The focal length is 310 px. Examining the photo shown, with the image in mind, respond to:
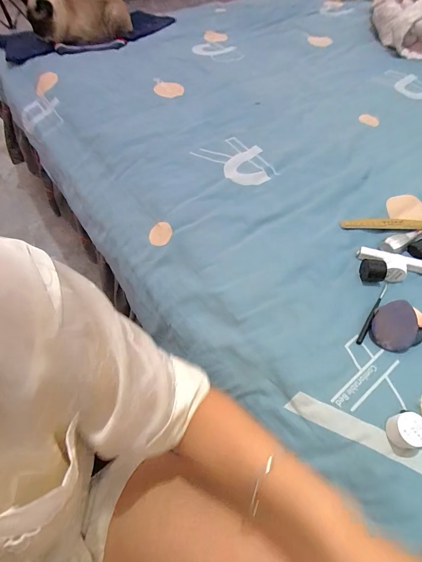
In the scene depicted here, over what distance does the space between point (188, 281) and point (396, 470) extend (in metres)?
0.359

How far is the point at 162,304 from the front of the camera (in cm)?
50.8

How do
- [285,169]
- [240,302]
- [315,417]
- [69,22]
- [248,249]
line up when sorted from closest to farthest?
1. [315,417]
2. [240,302]
3. [248,249]
4. [285,169]
5. [69,22]

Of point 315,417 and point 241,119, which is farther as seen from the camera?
point 241,119

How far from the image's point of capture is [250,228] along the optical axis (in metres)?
0.532

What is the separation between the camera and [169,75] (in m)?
0.890

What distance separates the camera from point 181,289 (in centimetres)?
49.7

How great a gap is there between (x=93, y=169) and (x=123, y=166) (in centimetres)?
8.2

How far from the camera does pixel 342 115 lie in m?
0.745

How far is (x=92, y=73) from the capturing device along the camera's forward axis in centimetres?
94.3

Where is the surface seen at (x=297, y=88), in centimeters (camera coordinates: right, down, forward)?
(23.3, -51.9, 81.6)

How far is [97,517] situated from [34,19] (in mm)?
1340

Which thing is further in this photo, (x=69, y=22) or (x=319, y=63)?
(x=69, y=22)

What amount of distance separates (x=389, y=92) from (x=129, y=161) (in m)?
0.723

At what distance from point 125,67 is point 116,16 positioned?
27.8 centimetres

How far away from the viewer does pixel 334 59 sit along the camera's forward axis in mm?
937

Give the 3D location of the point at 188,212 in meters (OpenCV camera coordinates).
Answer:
(-0.039, -0.123, 0.555)

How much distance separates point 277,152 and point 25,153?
944 millimetres

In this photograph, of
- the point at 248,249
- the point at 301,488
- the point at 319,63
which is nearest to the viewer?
the point at 301,488

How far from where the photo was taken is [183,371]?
0.326 meters

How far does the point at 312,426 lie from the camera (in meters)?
0.360

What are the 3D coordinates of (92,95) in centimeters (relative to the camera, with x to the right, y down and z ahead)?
(-31.6, -49.9, 84.8)

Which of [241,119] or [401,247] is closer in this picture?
[401,247]
